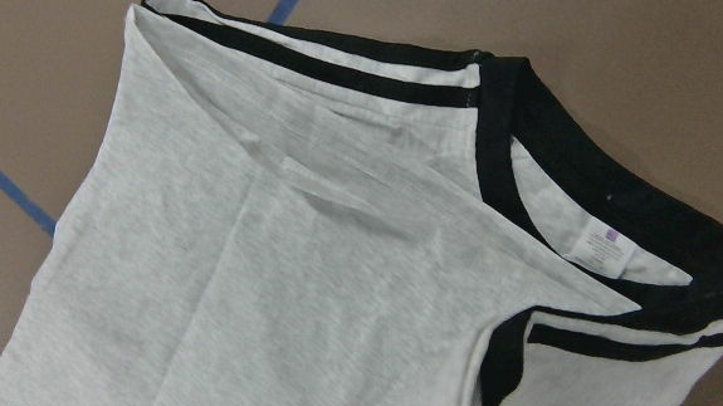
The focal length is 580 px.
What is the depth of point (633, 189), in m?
0.29
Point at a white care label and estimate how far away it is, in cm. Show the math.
Pixel: (601, 249)
Opposite edges: (579, 237), (625, 265)
Size in the image = √((625 - 579)² + (265 - 237)²) = 54 px
Real size ≈ 2.6 cm
Distance from the camera = focal length · real size / size in the image = 580 · 2.6 / 54 = 27.9 cm
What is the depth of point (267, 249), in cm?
34.0
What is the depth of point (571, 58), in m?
0.30
